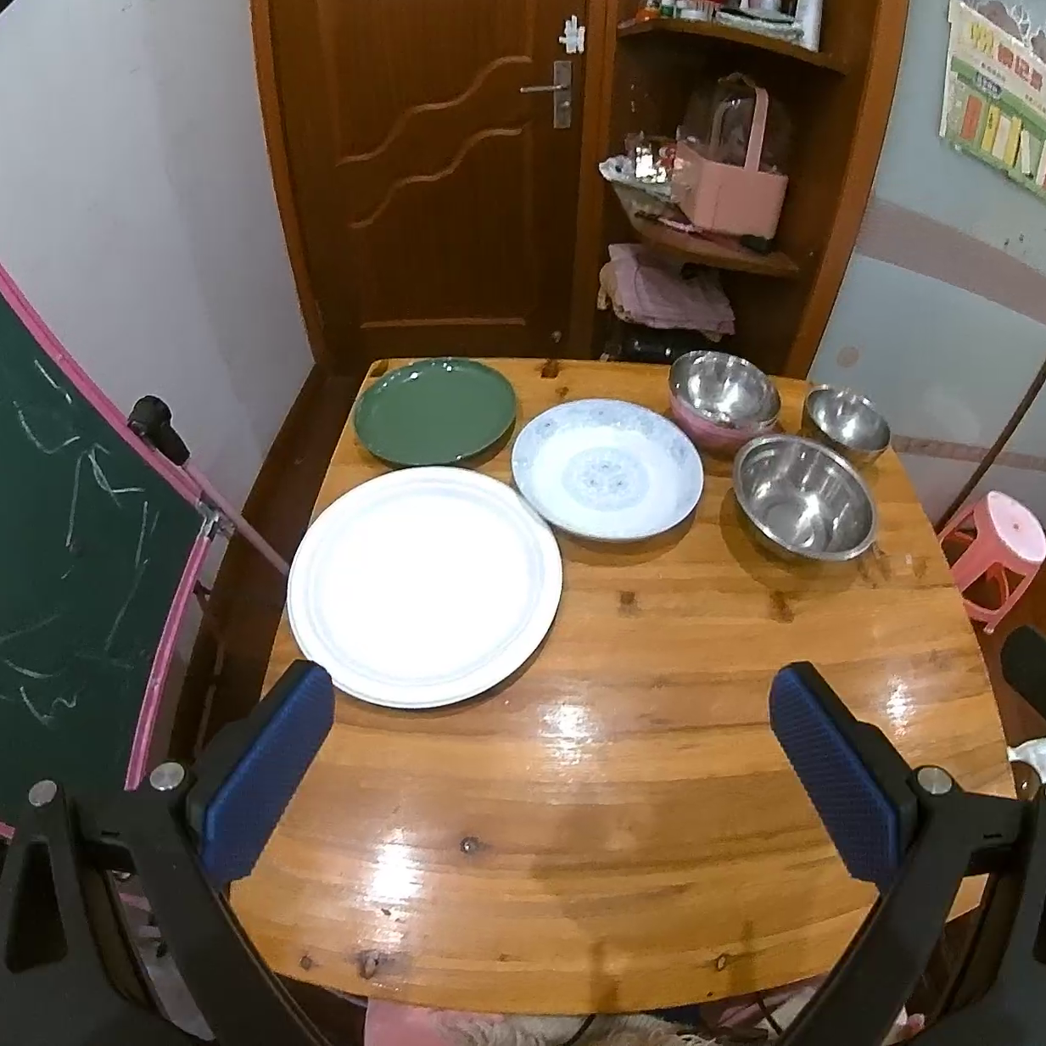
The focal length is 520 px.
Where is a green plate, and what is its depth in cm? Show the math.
Position in the image: (433, 411)
Opposite edges: (353, 416), (518, 408)
Size in pixels = √((518 − 353)² + (416 − 408)²) = 165 px
Actual size ≈ 18.0 cm
Distance = focal length × actual size ÷ size in pixels = 520 × 18.0 ÷ 165 = 56.7 cm
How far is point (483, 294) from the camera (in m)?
1.481
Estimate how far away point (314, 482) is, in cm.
138.3
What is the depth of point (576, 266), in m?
1.396
